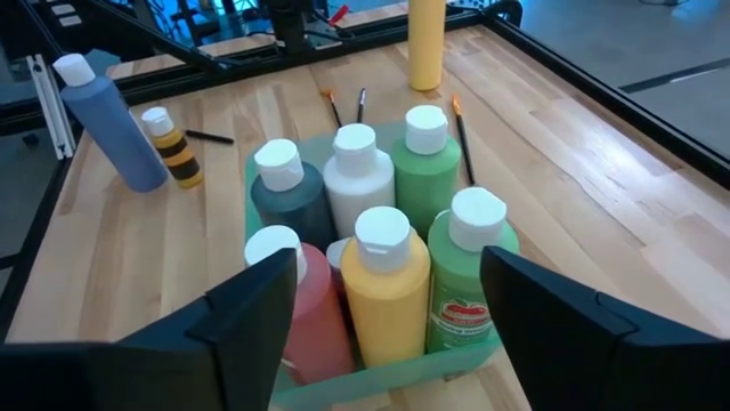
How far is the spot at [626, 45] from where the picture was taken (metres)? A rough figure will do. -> The camera is 2.29 metres from the spot at [626, 45].
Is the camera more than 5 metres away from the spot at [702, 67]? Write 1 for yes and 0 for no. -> 0
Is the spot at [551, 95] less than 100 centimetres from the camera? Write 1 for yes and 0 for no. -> 1
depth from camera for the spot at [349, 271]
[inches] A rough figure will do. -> Around 8 inches.
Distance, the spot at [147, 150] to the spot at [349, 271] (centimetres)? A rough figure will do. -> Best guess: 37 centimetres.
